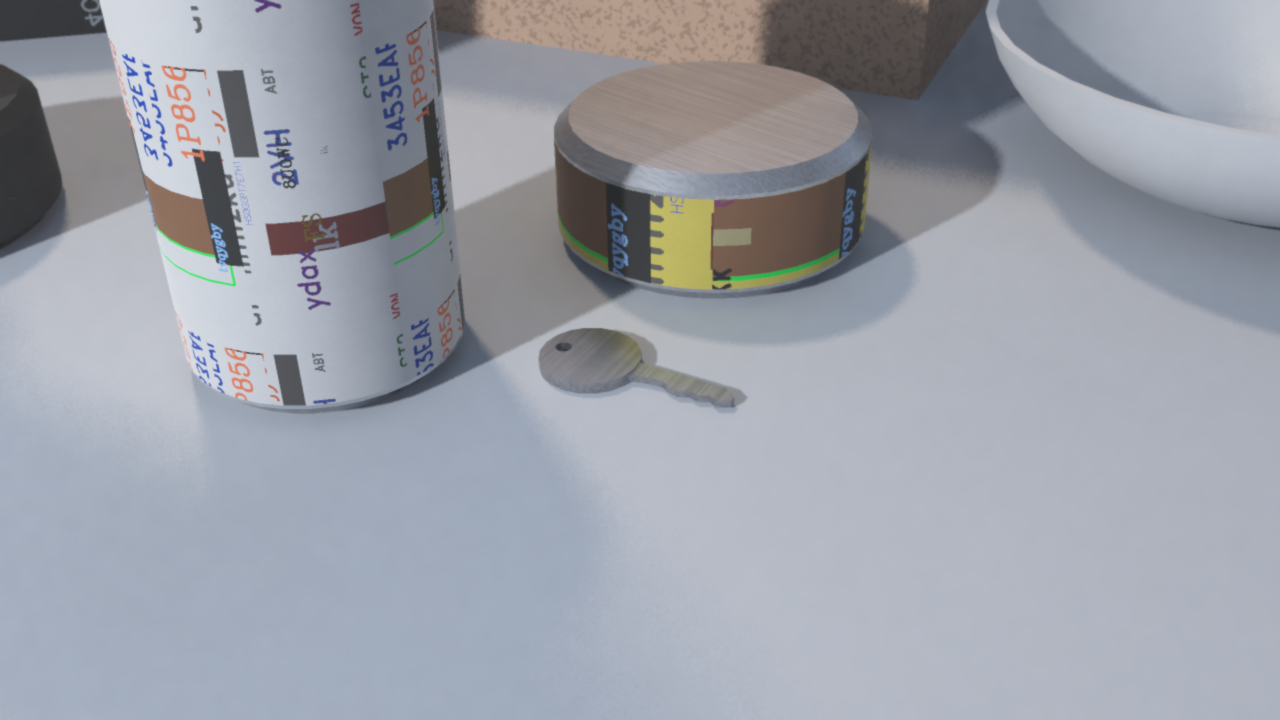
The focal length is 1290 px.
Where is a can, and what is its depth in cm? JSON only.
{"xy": [712, 178], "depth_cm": 31.2}
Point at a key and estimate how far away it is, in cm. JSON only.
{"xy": [614, 367], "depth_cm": 30.0}
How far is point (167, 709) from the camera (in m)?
0.219
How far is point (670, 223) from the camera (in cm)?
31.7
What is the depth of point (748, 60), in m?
0.459
